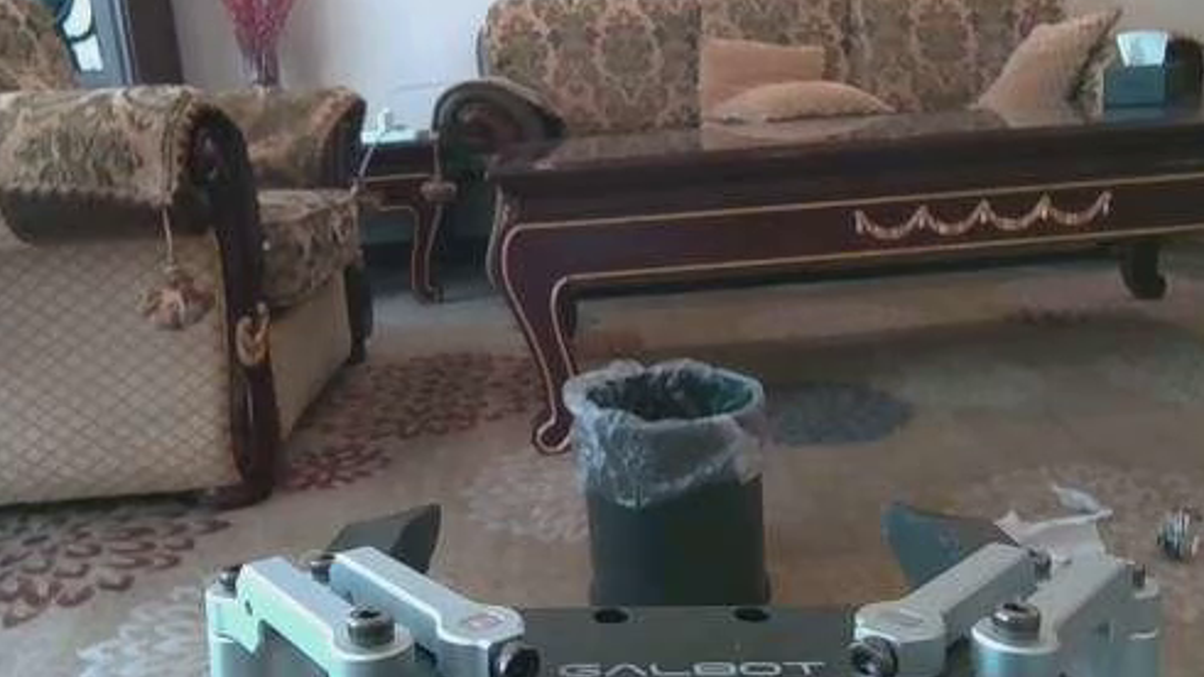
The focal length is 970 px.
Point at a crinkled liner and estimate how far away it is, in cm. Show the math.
Position in the image: (663, 430)
Endpoints: (574, 446), (764, 408)
Size in pixels = sqrt((764 - 574)^2 + (446 - 408)^2) = 194 px
True size: about 22.4 cm
Depth = focal length * true size / size in pixels = 970 * 22.4 / 194 = 112.0 cm
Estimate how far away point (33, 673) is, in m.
1.146
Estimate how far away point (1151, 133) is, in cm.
164.7
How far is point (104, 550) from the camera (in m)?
1.461
